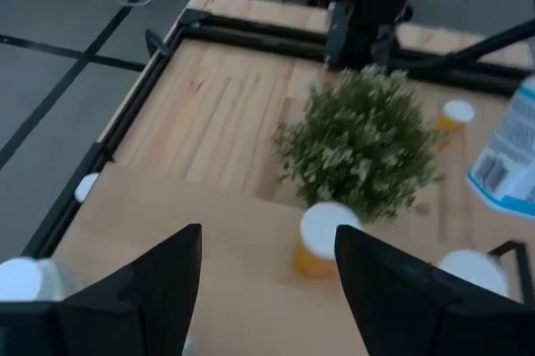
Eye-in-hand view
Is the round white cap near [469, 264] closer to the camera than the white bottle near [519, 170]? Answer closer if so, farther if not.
farther
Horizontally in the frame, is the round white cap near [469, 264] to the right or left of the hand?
right
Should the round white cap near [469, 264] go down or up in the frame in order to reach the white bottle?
up
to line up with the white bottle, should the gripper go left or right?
right
